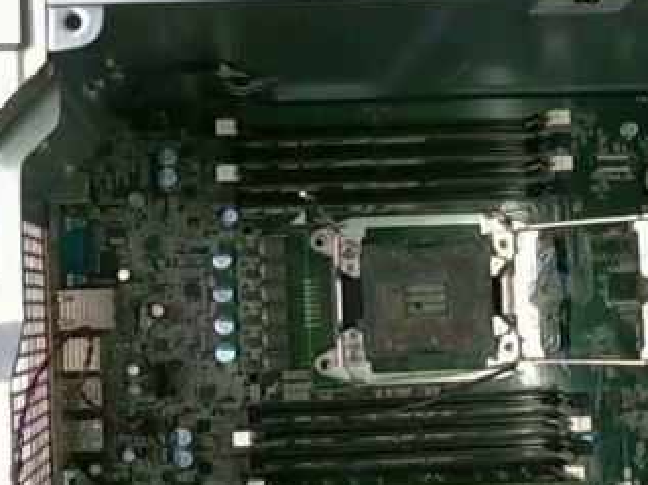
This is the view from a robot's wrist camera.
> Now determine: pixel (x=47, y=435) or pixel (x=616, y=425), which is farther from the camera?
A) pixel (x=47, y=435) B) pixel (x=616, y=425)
B)
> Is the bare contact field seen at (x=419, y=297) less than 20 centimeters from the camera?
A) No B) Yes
A)
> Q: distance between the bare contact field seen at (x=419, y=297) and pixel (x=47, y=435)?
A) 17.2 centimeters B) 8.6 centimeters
A)
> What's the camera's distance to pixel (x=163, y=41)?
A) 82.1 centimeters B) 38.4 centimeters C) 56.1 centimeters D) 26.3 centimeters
D)
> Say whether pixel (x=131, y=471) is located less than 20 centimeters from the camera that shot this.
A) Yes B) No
B)
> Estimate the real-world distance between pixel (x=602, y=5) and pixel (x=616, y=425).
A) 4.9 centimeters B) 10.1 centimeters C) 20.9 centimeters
C)
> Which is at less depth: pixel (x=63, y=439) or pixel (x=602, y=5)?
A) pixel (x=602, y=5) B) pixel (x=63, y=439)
A)
